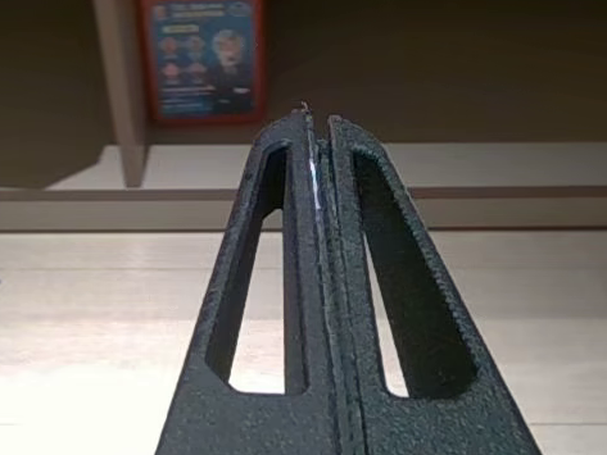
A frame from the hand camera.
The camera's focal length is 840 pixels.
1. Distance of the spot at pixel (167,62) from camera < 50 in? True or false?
True.
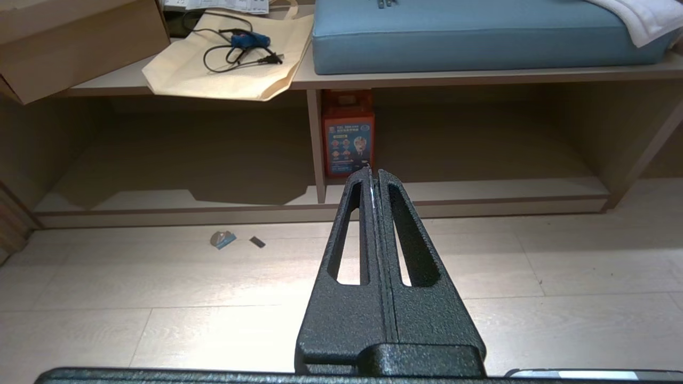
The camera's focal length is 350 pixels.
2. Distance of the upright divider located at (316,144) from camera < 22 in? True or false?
False.
